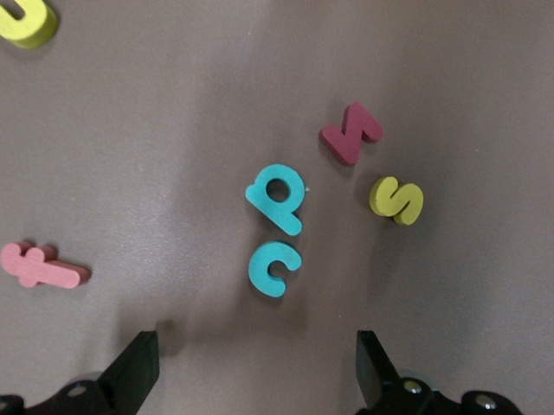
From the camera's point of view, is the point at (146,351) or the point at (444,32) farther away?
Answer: the point at (444,32)
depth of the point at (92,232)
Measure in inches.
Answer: roughly 5.9 inches
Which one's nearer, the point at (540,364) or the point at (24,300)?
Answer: the point at (24,300)
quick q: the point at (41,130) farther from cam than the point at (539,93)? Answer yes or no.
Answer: no
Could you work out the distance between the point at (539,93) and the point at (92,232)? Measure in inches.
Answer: roughly 9.3 inches
